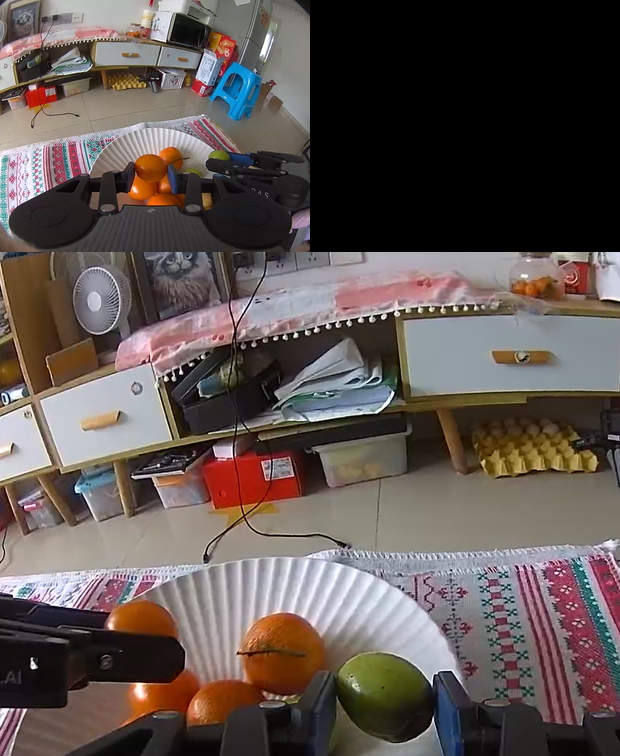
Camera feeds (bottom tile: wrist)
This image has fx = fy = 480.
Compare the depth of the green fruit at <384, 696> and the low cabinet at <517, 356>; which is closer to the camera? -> Closer: the green fruit
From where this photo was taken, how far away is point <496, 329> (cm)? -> Approximately 88.6 centimeters.
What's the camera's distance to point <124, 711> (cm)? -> About 22.0 centimeters from the camera.
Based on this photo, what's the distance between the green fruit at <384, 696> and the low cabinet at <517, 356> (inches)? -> Roughly 37.1 inches in a straight line.
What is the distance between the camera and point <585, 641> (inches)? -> Looks like 8.2 inches.
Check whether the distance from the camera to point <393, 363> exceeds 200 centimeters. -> No.
